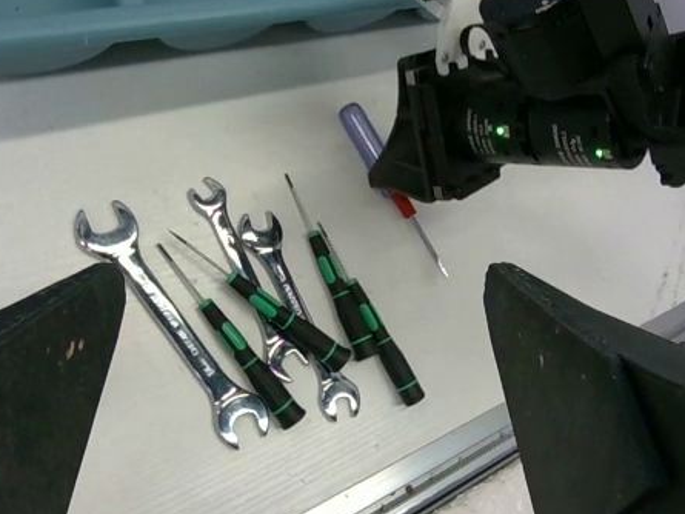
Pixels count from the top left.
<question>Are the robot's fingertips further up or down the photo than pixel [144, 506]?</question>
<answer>Up</answer>
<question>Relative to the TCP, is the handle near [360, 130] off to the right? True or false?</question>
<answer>True</answer>
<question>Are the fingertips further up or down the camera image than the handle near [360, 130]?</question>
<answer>Down</answer>
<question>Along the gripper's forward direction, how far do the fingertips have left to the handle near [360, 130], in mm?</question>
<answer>259</answer>
